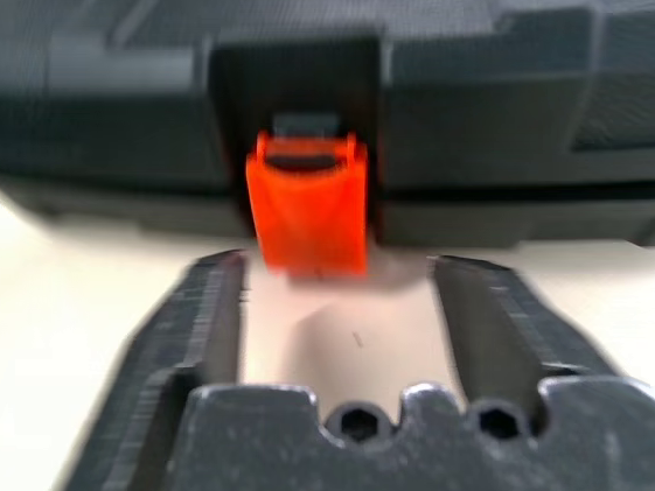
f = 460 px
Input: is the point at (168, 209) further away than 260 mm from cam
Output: nope
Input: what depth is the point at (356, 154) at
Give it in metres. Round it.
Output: 0.10 m
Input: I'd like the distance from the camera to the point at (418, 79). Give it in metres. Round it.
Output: 0.08 m
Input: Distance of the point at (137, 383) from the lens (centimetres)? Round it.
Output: 6 cm
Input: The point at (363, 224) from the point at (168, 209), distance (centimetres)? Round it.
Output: 5 cm
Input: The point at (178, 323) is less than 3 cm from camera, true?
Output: nope
